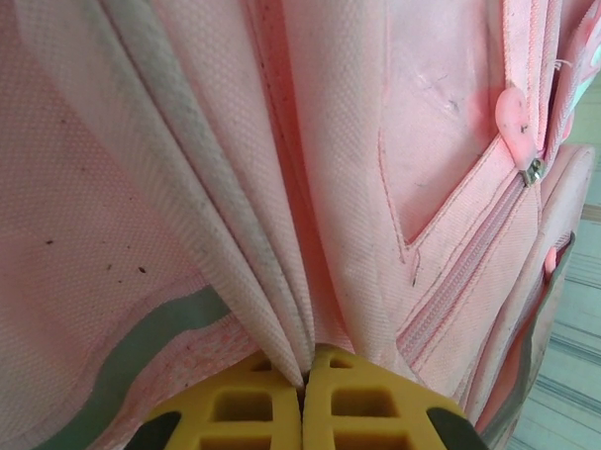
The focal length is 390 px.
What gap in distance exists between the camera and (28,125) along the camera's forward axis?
0.07 m

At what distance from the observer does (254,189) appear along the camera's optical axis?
0.07 metres

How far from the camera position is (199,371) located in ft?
0.32

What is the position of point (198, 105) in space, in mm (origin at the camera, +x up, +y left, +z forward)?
(20, 17, 64)

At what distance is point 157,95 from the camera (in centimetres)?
6.1

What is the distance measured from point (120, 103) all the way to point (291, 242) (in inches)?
1.58

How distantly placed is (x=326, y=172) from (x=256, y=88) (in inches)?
0.96

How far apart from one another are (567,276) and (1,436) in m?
0.78

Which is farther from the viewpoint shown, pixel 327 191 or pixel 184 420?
pixel 327 191

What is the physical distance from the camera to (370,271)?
0.10 m

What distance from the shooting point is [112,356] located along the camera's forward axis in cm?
9.3

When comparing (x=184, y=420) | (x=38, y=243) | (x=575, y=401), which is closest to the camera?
(x=184, y=420)

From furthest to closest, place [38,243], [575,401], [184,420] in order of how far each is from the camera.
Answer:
[575,401] → [38,243] → [184,420]

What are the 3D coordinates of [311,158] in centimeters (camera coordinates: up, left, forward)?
(1.5, -0.2, 8.7)

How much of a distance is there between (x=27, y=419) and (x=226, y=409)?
0.154 feet

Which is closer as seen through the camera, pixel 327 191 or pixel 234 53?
pixel 234 53

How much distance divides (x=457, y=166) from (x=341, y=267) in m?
0.09

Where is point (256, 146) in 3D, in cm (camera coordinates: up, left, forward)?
(1.5, 0.8, 7.3)

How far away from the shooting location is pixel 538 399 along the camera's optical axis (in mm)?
656

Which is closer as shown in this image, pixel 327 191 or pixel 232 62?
pixel 232 62

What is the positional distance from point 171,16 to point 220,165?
0.079 ft

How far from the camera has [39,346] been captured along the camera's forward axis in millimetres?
85

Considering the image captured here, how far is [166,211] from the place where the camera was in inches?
2.75
